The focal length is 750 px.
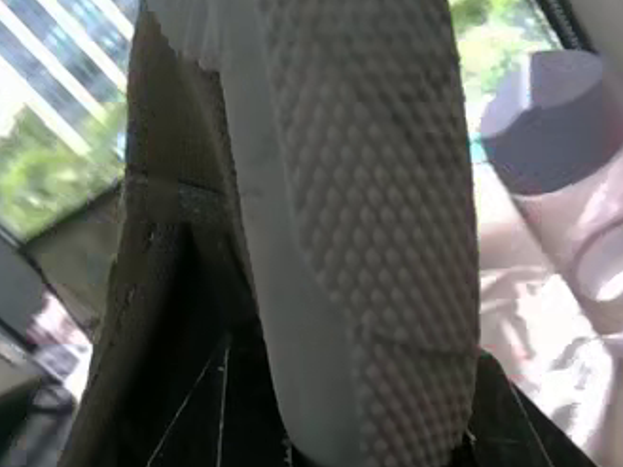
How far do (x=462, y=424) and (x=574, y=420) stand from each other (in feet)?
1.079

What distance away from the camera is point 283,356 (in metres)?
0.062

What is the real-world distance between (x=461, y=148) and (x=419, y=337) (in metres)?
0.016

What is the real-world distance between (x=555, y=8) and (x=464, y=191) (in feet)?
2.850

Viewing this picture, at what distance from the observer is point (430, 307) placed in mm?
61

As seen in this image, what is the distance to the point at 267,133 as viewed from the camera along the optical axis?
0.202ft

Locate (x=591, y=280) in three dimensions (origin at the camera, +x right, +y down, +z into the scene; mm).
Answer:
(125, 22, 335)

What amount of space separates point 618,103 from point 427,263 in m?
0.275

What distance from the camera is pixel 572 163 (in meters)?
0.304

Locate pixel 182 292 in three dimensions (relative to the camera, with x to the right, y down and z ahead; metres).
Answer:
(-0.019, 0.009, 0.109)

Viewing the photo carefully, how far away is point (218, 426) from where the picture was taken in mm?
67

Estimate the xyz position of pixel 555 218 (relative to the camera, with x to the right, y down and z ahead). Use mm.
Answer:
(103, -6, 321)

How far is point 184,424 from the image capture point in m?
0.069

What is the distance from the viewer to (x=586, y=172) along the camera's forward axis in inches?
12.00

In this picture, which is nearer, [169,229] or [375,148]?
[375,148]

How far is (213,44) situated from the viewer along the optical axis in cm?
6.9

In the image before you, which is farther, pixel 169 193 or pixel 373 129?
pixel 169 193

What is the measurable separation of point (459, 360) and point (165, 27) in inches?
1.72

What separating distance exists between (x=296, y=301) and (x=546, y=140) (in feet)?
0.873

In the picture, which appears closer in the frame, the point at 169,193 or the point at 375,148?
the point at 375,148

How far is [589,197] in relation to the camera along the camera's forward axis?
1.013 feet
